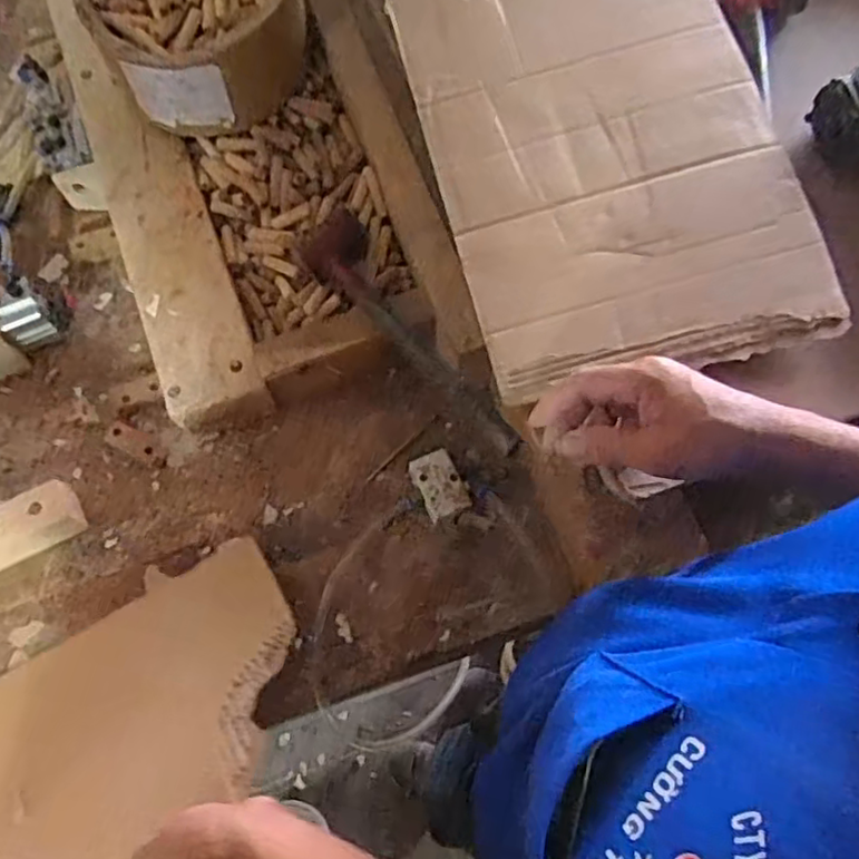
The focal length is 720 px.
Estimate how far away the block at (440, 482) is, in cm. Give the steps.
Edges: (424, 455), (457, 518)
Real span ≈ 7.2 cm
Span in the image = √((457 − 424)² + (518 − 455)²) = 71 px
Distance from the camera = focal length × real span / span in the image = 720 × 7.2 / 71 = 73.0 cm
